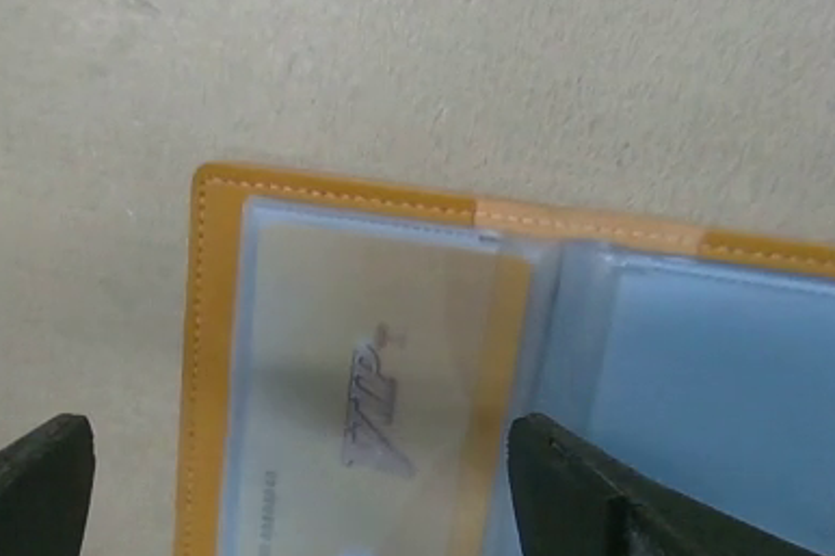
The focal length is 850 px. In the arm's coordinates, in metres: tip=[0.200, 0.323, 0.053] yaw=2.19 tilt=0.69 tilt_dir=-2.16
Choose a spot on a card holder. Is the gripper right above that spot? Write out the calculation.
Card holder: pixel (375, 327)
Where the gripper would land: (352, 373)
Gap right in the image ≈ 0.005 m
Gap up in the image ≈ 0.011 m
Image right, in the arm's axes = (cos(yaw), sin(yaw)) = (cos(2.19), sin(2.19)) = (-0.580, 0.814)
Image up, in the arm's axes = (-sin(yaw), cos(yaw)) = (-0.814, -0.580)
Move = gap right * image right + gap up * image up = 0.005 * (-0.580, 0.814) + 0.011 * (-0.814, -0.580) = (-0.012, -0.002) m
Target = tip + move = (0.200, 0.323) + (-0.012, -0.002) = (0.188, 0.321) m
Length of the move = sqrt((-0.012)^2 + (-0.002)^2) = 0.012 m
Lined up (within 0.02 m)? 0.012 < 0.02, so yes
